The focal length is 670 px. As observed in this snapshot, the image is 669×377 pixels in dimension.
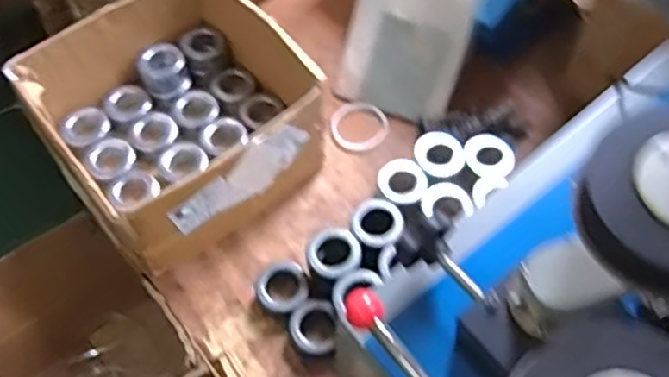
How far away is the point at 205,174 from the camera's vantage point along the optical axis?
79.4 centimetres

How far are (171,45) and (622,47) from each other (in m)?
0.661

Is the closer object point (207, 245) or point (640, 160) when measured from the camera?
point (640, 160)

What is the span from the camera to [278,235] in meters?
0.944

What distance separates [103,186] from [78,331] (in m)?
0.355

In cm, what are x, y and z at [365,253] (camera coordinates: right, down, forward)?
(3.9, 8.1, 84.2)

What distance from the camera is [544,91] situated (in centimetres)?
103.7

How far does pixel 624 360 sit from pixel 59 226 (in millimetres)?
776

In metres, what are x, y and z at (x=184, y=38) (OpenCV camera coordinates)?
(-0.234, -0.235, 1.034)

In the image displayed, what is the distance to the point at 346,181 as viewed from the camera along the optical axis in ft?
3.220

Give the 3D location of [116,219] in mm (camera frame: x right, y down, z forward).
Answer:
(-248, 35, 756)

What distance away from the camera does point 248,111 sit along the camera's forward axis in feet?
3.302

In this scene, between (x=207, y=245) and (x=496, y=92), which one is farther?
(x=496, y=92)

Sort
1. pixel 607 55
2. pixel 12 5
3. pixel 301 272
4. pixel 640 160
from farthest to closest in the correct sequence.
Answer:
pixel 12 5 > pixel 607 55 > pixel 301 272 > pixel 640 160

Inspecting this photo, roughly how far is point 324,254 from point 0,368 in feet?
1.982

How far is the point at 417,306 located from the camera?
66.7cm

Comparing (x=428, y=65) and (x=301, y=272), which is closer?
(x=301, y=272)

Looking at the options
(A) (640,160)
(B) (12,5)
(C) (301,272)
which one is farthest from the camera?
(B) (12,5)

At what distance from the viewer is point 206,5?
39.33 inches

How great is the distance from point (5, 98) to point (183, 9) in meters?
1.137

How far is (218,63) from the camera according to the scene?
1035 mm

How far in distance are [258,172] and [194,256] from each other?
5.93 inches

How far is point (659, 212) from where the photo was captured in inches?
17.57
